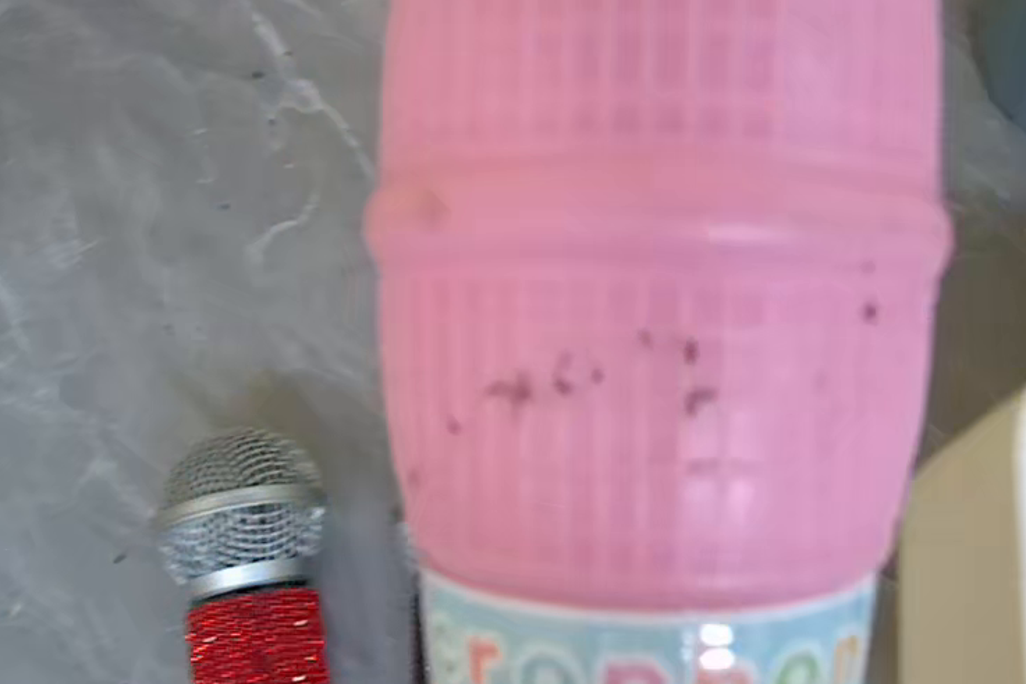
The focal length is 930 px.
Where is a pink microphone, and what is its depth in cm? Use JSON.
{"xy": [653, 216], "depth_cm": 6.0}
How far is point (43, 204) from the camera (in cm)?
34.8
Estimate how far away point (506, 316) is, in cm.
6.3
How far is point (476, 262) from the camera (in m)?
0.063
